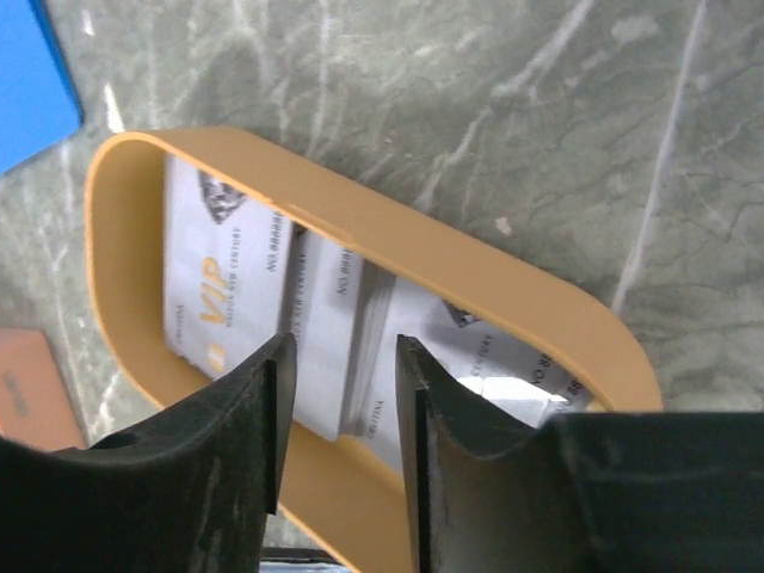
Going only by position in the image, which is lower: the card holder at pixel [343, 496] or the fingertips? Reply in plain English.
In the image, the card holder at pixel [343, 496] appears lower than the fingertips.

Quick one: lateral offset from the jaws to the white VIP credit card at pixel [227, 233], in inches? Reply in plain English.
Taken left-right from the claw, the white VIP credit card at pixel [227, 233] is located 1.5 in to the left.

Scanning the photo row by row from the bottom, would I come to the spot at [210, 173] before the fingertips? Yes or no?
No.

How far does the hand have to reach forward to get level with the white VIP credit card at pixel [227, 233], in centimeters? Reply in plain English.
The fingertips would draw level with the white VIP credit card at pixel [227, 233] after a forward move of 3.8 cm.

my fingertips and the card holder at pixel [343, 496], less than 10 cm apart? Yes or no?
Yes

